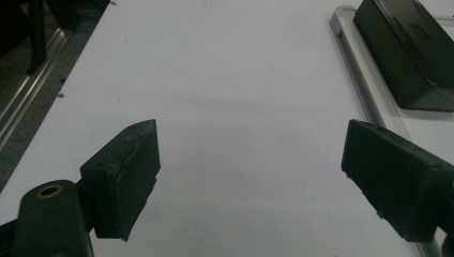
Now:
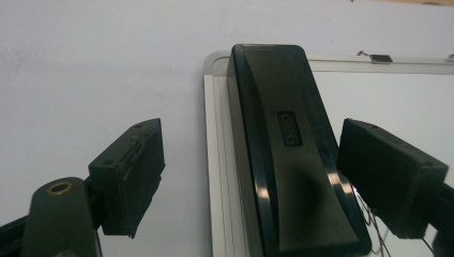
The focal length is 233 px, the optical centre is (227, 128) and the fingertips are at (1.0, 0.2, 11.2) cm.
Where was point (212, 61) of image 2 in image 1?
[341, 10]
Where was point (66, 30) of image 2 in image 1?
out of view
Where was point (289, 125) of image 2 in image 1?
[418, 31]
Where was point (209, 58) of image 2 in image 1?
[338, 8]
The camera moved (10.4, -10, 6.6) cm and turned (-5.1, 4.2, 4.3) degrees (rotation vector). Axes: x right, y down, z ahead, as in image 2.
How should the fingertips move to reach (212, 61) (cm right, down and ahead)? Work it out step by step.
In image 1: (341, 10)
Lens distortion: small
Without the rotation = (341, 10) rotated by (5.1, -4.2, -4.3) degrees = (316, -21)
Disparity in x = 316 - 212 = 104 px
Pixels from centre = 316 - 227 = 89 px
Depth = (focal length * move right - pixels from centre * move ahead) / disparity = (233 * 10.4 - 89 * 6.6) / 104 = (2423.2 - 587.4) / 104 = 1835.8 / 104 = 17.7 cm
Right of the camera = (x - centre x) * depth / focal length = (212 - 227) * 17.7 / 233 = -1.1 cm
Down from the camera = (y - centre y) * depth / focal length = (61 - 128) * 17.7 / 233 = -5.1 cm
Offset = (right, down, depth) - fingertips = (-1.1, -5.1, 17.7) - (1.0, 0.2, 11.2) = (-2.1, -5.3, 6.5) cm
If I closed now, would that point be between the fingertips? no
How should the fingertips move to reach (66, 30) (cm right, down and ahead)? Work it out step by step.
In image 1: out of view, so can't triangulate
Depth ≈ 18.8 cm
Right of the camera = (x - centre x) * depth / focal length = (66 - 227) * 18.8 / 233 = -13.0 cm
Down from the camera = (y - centre y) * depth / focal length = (30 - 128) * 18.8 / 233 = -7.9 cm
Offset = (right, down, depth) - fingertips = (-13.0, -7.9, 18.8) - (1.0, 0.2, 11.2) = (-14.0, -8.1, 7.6) cm
If I closed now, would that point be between the fingertips? no
